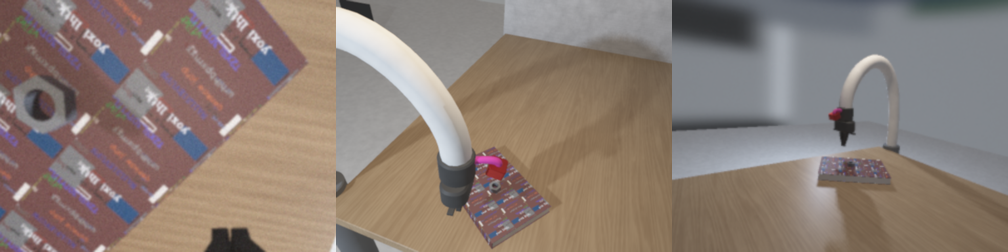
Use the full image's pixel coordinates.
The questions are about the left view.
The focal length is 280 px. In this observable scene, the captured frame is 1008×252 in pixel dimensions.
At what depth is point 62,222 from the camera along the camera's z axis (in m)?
0.18

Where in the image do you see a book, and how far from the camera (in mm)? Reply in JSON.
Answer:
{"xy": [125, 63], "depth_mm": 162}

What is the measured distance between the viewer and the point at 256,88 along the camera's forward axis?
153mm

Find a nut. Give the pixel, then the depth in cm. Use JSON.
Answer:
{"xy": [33, 108], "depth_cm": 16.6}

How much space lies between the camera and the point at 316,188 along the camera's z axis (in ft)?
0.58

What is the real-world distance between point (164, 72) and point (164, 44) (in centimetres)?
1.4

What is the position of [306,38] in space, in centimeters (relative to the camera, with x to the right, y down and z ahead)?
(8.2, -5.1, 16.7)

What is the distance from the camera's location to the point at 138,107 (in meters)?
0.16

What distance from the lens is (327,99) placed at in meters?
0.17

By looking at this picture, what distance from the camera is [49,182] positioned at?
0.588 feet

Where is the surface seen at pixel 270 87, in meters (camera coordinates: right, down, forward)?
(0.056, -0.021, 0.152)

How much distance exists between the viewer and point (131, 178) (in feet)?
0.56

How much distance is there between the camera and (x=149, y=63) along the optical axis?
160mm
